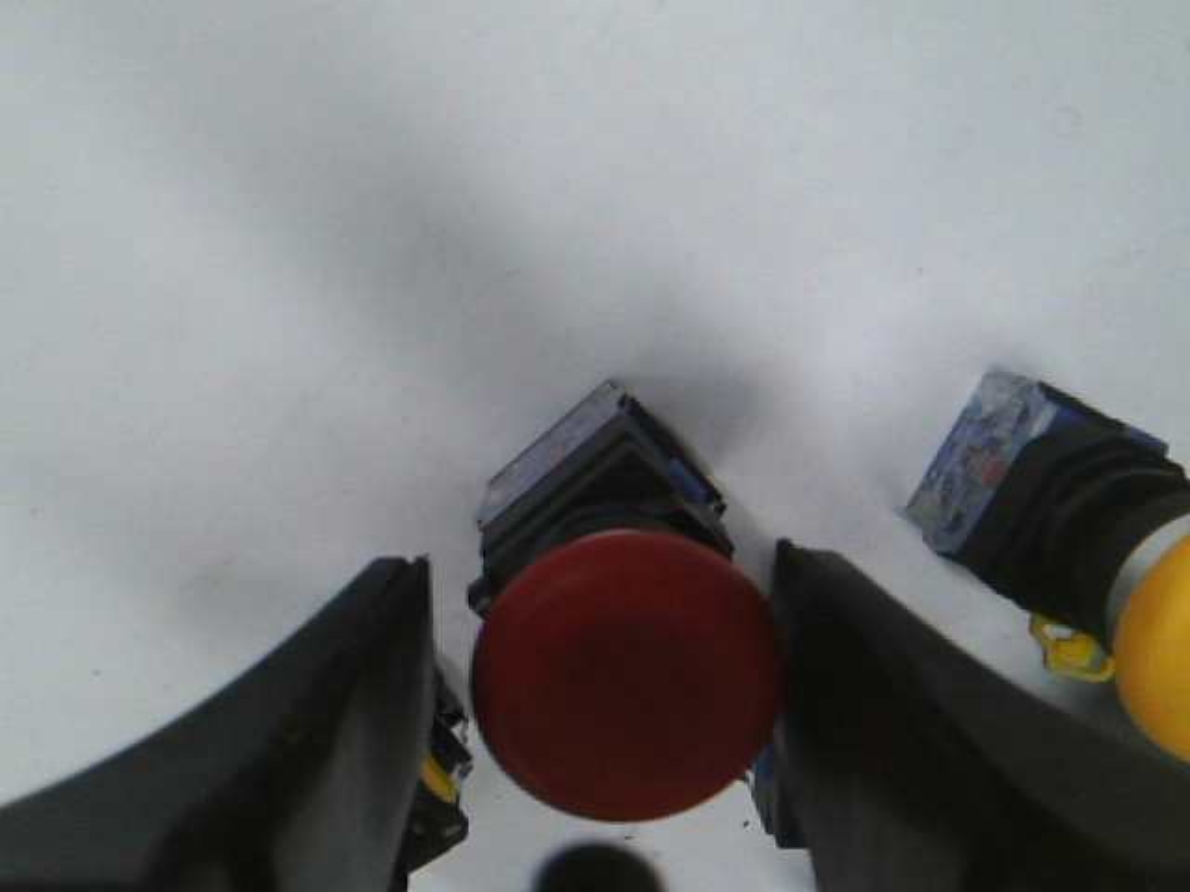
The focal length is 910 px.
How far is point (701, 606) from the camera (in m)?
0.108
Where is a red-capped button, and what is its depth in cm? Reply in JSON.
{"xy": [625, 668], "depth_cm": 10.8}
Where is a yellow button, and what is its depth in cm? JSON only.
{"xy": [1150, 649], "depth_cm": 11.9}
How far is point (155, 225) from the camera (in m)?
0.166
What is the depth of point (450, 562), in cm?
18.6
